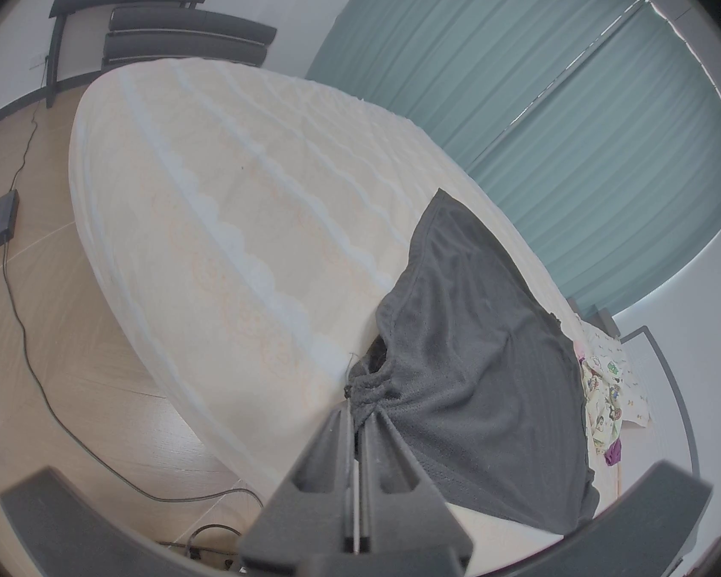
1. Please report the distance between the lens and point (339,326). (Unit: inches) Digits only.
5.0
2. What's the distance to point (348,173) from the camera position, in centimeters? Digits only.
23.7
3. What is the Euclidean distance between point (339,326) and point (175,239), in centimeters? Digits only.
10.5
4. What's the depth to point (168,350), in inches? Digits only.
3.1
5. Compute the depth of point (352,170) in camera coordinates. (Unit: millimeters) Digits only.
249
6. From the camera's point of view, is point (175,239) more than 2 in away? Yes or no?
Yes
